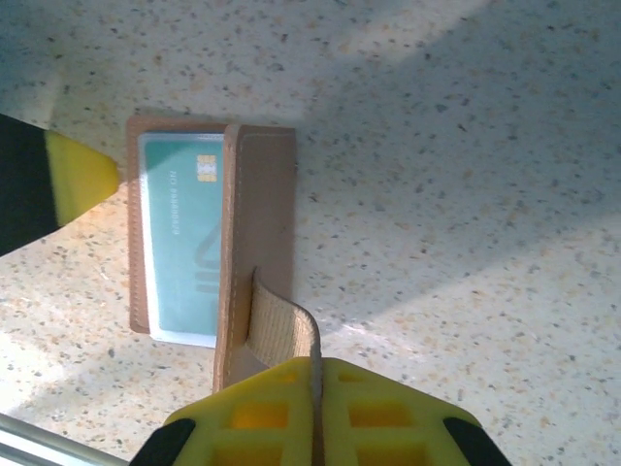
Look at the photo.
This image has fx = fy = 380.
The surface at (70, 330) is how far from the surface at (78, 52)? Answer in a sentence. Taking depth into account, the surface at (78, 52) and the surface at (70, 330) are 138 mm apart.
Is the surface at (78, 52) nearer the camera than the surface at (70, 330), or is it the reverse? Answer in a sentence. Looking at the surface at (78, 52) and the surface at (70, 330), what sits nearer the lens is the surface at (78, 52).
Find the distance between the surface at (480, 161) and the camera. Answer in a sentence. Judging by eye, the surface at (480, 161) is 159 mm from the camera.
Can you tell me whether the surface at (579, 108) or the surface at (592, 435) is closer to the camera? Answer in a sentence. Weighing the surface at (579, 108) against the surface at (592, 435) for camera distance, the nearer is the surface at (579, 108).
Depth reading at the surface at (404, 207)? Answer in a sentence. The depth at the surface at (404, 207) is 167 mm.
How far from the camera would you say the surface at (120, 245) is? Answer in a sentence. The distance between the lens and the surface at (120, 245) is 186 mm.
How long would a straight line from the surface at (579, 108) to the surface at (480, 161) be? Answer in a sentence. In the real scene, the surface at (579, 108) and the surface at (480, 161) are separated by 42 mm, point to point.
